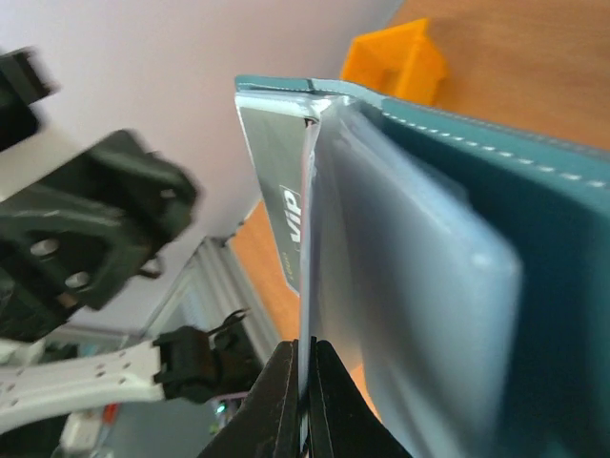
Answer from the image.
Prompt: Determine whether the point at (x=213, y=154) is positioned at a distance of less than 200 cm from the camera.
A) Yes
B) No
Response: A

Prompt: I'd like to know the distance between the point at (x=246, y=374) and the point at (x=93, y=440).
A) 52.2 cm
B) 30.3 cm
Response: A

Prompt: Depth estimate for the point at (x=246, y=374), please.
A) 245.5 cm
B) 115.3 cm
C) 54.1 cm
Response: C

